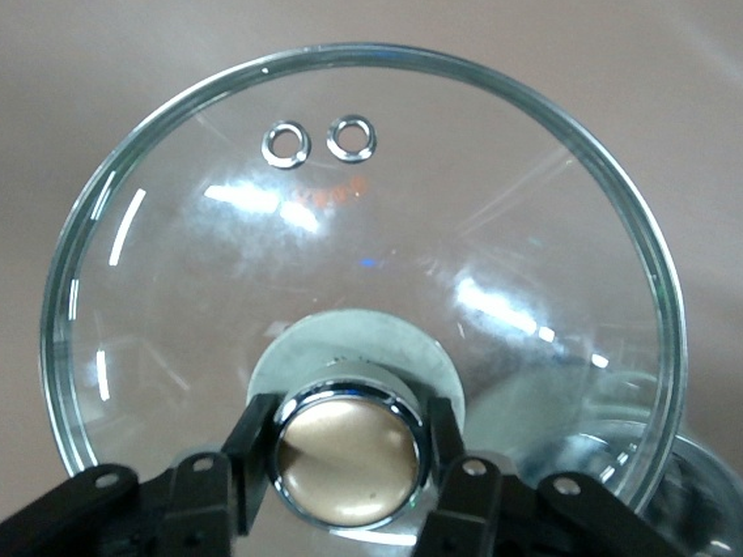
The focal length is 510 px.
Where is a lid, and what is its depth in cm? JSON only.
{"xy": [398, 187], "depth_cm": 20.6}
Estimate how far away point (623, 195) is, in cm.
17.5
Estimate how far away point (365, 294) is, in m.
0.202
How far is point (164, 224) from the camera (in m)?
0.190
